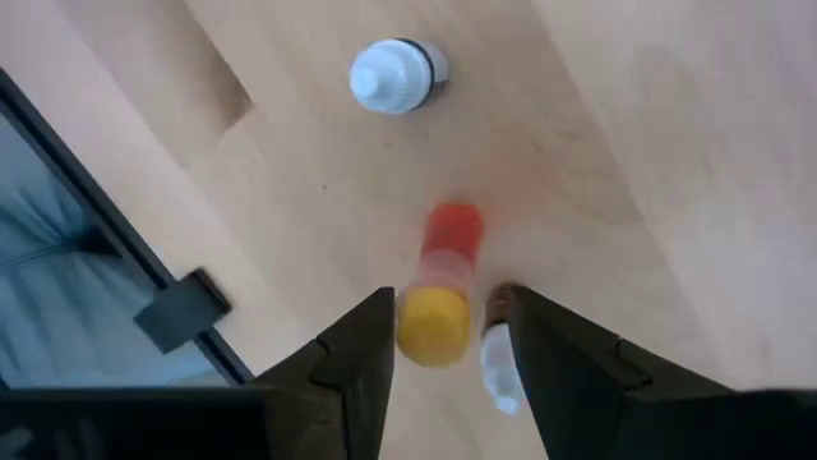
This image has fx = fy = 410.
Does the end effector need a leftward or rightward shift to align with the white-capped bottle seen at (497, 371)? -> right
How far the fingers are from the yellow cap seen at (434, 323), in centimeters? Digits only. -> 1.2
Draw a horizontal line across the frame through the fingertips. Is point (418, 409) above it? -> no
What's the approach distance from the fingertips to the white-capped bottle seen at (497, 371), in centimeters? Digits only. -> 0.6
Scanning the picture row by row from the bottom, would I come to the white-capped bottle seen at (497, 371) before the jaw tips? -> yes
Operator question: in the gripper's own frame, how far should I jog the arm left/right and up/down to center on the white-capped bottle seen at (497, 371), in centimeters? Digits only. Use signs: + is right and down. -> (1.5, 2.7)
